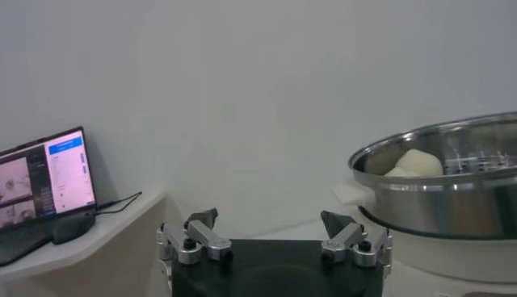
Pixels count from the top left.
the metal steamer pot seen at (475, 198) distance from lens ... 10.3 in
